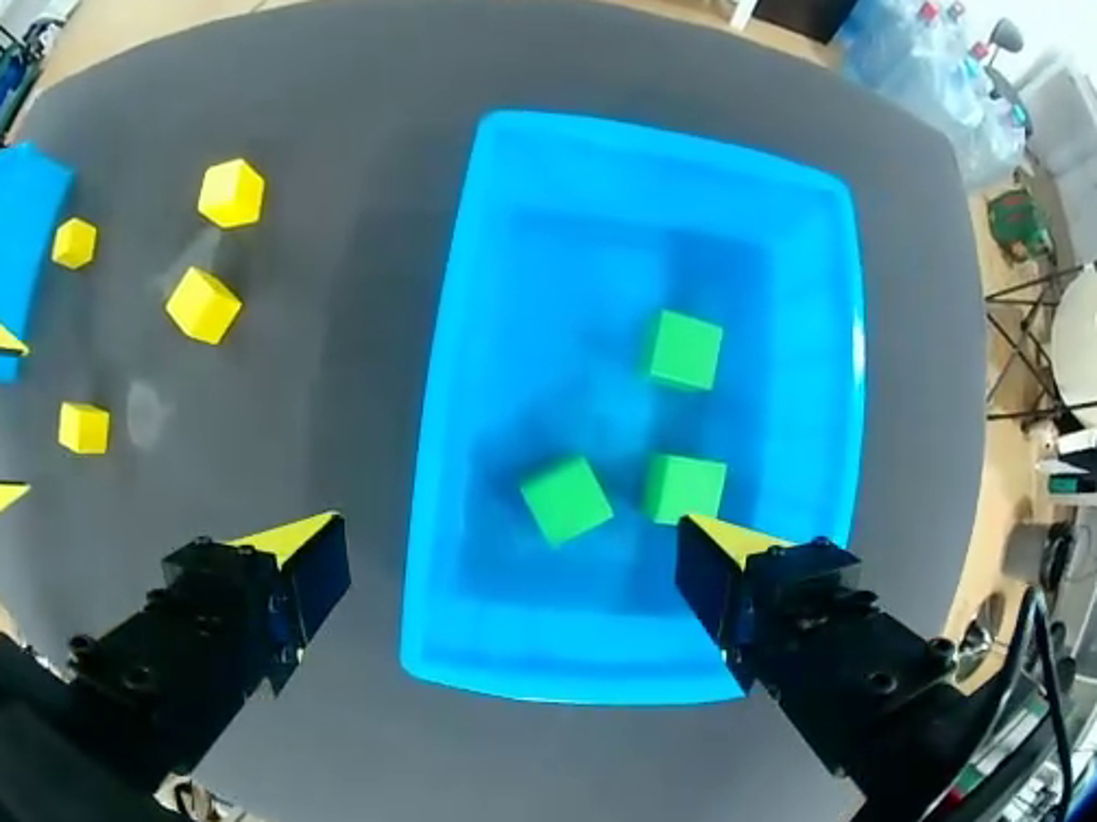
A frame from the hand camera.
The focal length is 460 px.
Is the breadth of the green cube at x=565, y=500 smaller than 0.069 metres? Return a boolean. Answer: True
